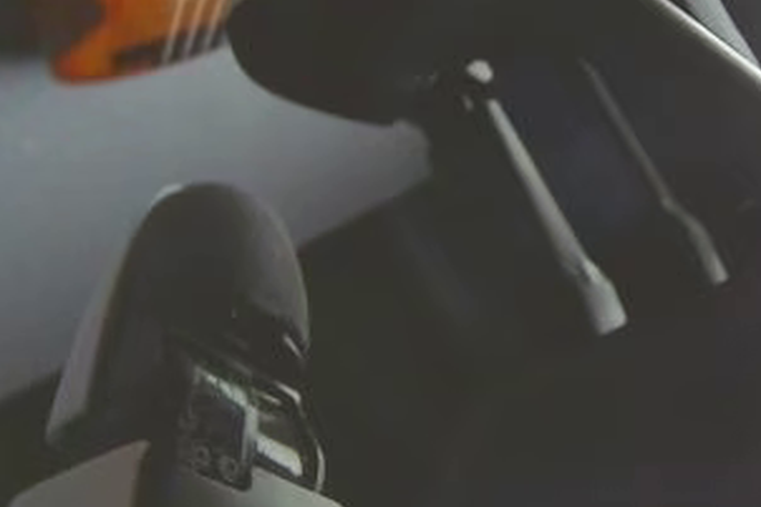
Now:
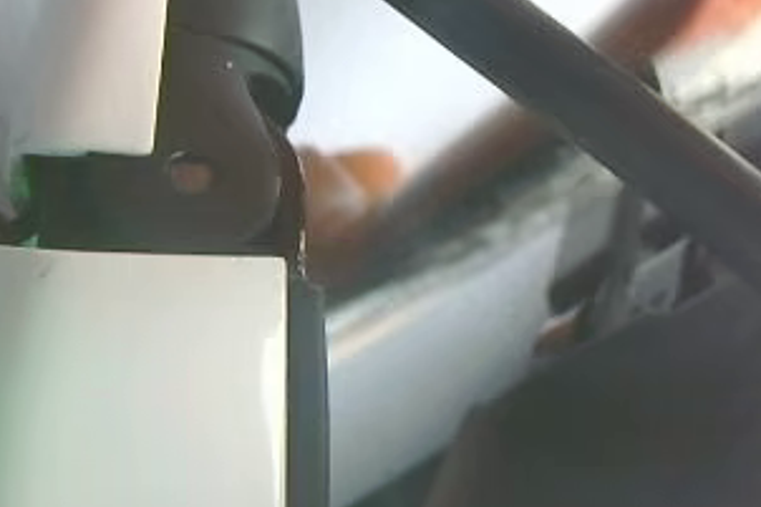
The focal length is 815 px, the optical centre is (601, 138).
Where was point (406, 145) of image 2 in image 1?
out of view
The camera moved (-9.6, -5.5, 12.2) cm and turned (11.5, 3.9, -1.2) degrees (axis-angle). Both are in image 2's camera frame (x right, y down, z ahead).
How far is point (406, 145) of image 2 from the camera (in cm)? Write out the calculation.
Same point in image 1: out of view, so can't triangulate
Estimated depth ≈ 28.0 cm
